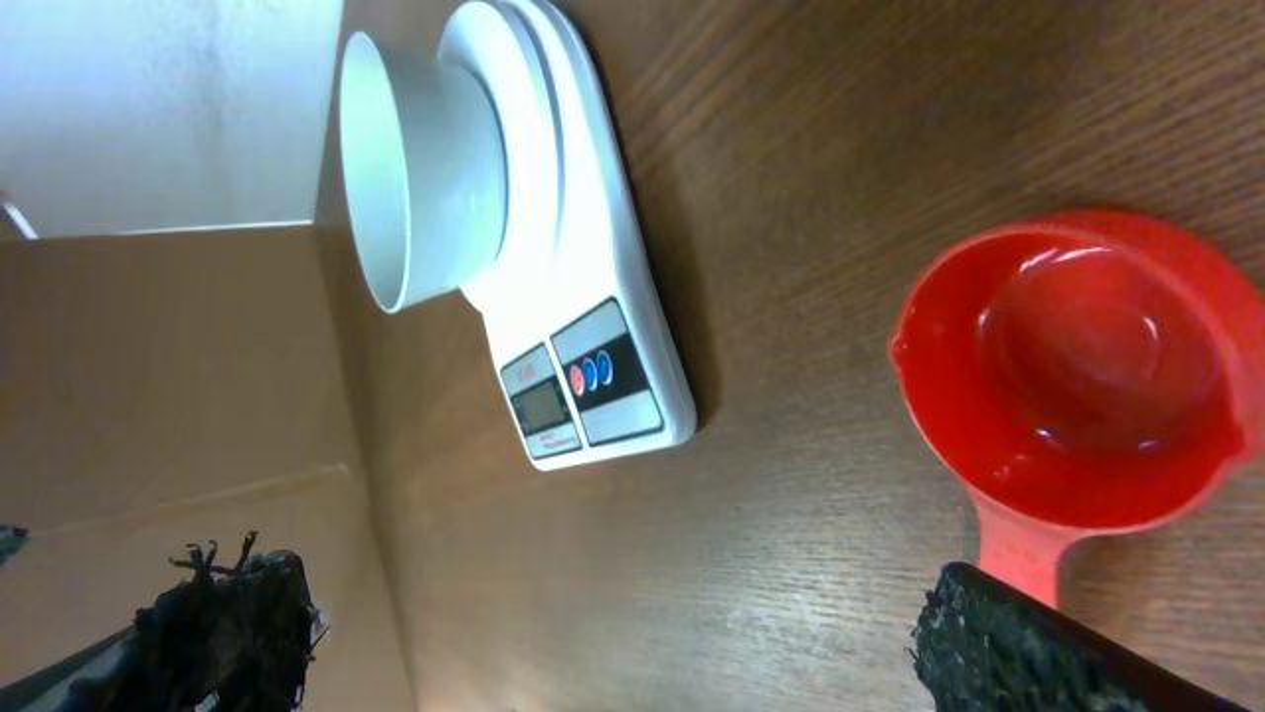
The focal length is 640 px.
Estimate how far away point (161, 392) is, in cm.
91.9
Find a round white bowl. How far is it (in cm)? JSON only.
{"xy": [420, 129], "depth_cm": 24.3}
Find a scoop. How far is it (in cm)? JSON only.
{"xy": [1078, 345], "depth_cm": 13.0}
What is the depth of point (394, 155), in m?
0.335
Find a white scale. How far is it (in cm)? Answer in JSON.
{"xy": [599, 402], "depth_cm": 28.4}
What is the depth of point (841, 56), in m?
0.175
